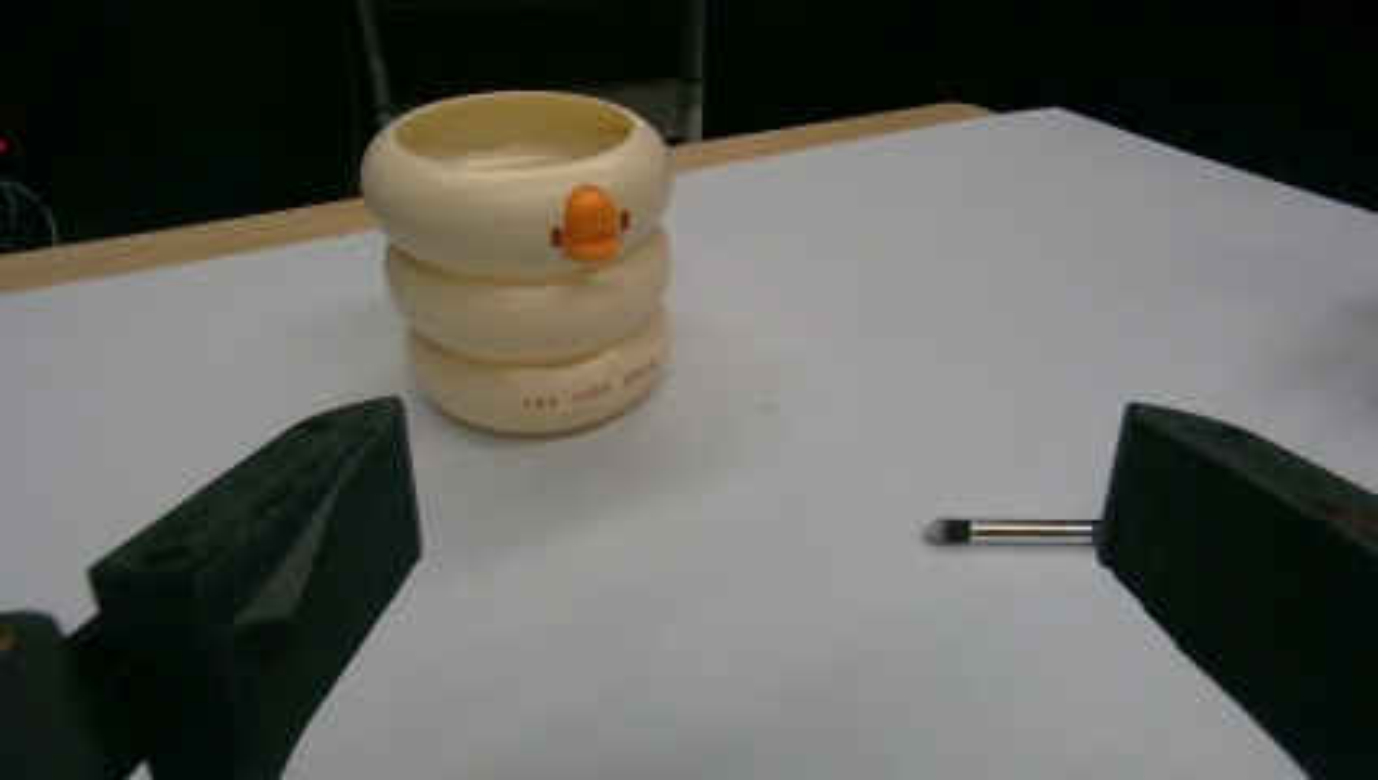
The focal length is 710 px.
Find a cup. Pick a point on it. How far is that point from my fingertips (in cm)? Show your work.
Where the fingertips would meet: at (749, 437), depth ≈ 11.4 cm
Cup: at (521, 258), depth ≈ 21.0 cm
Forward = object depth - fingertip depth = 21.0 - 11.4 = 9.6 cm
Right of the fingertips ≈ -6.0 cm
Down from the fingertips ≈ -4.7 cm
Distance = √(forward² + right² + down²) = √(9.6² + (-6.0)² + (-4.7)²) = 12.3 cm
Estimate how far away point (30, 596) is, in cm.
20.0
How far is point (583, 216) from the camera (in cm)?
20.6
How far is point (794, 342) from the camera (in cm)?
31.9
